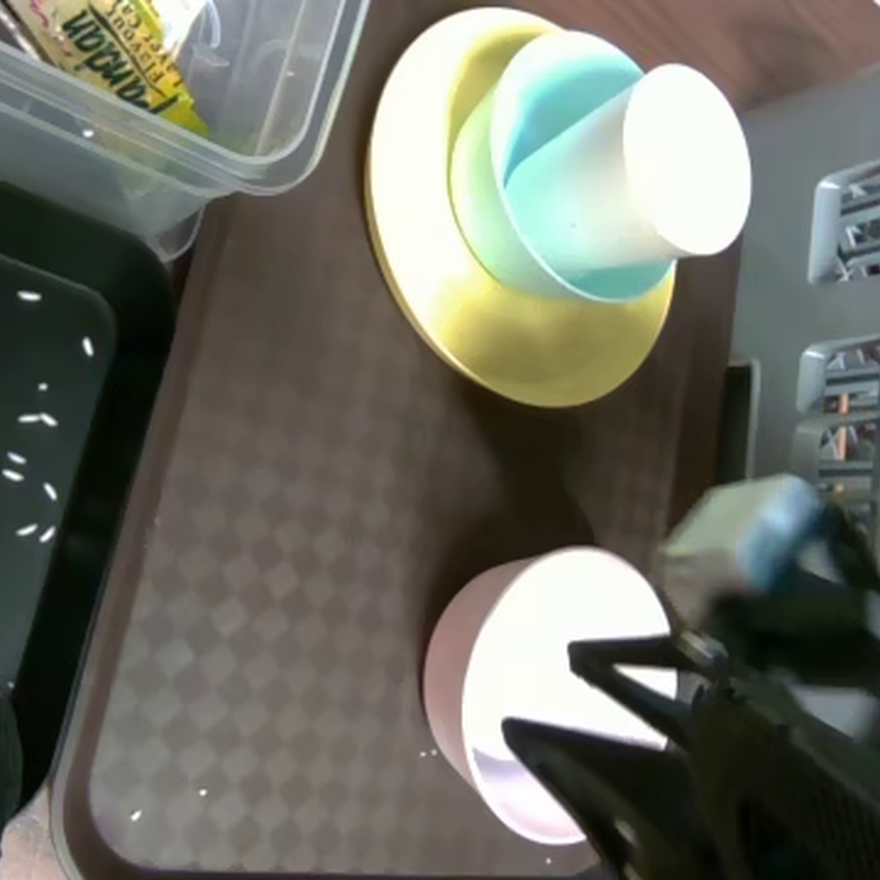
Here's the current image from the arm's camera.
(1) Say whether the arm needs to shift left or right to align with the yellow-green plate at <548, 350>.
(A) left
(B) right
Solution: (B) right
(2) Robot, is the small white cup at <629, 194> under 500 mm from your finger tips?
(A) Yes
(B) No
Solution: (A) Yes
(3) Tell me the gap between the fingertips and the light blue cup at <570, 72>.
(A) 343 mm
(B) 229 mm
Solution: (A) 343 mm
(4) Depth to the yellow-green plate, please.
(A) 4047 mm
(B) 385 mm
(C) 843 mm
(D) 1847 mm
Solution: (B) 385 mm
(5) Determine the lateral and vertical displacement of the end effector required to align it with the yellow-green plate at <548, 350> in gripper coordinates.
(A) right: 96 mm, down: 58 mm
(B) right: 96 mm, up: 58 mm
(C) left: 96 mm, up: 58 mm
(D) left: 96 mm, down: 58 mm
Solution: (A) right: 96 mm, down: 58 mm
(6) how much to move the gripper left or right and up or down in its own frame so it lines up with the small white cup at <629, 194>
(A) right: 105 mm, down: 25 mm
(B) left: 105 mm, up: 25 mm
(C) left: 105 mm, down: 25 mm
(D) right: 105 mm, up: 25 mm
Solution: (D) right: 105 mm, up: 25 mm
